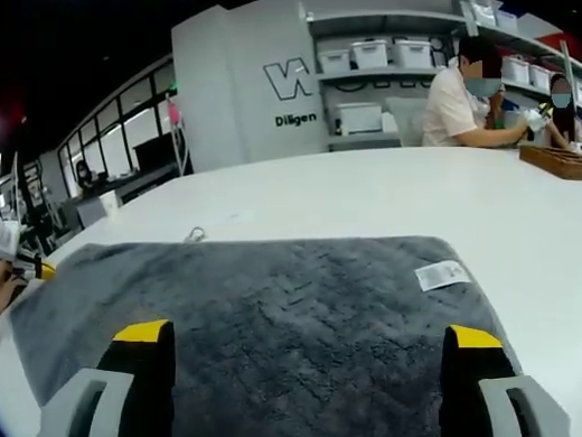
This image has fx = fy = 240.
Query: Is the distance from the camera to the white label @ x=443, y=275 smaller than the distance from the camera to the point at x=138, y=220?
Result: Yes.
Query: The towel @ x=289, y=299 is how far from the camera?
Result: 0.202 meters.
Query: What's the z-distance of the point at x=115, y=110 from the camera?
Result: 3.410 meters.
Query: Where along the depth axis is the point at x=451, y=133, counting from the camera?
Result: 0.789 meters.
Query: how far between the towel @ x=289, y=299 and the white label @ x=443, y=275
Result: 0.145 meters.
